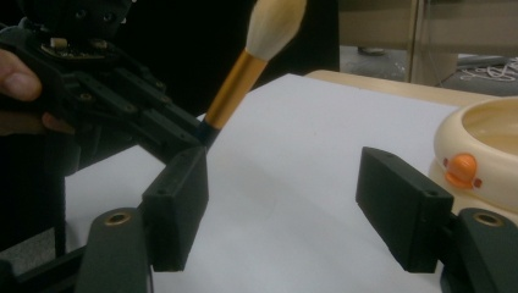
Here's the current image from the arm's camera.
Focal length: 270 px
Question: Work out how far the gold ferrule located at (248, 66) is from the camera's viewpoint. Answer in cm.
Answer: 12.7 centimeters

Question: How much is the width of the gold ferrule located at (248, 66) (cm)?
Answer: 1.2 centimeters

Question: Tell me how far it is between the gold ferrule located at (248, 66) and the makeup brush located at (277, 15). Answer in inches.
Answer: 1.0 inches

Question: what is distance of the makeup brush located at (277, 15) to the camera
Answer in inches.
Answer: 4.4 inches

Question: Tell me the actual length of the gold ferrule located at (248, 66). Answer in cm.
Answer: 4.3 centimeters

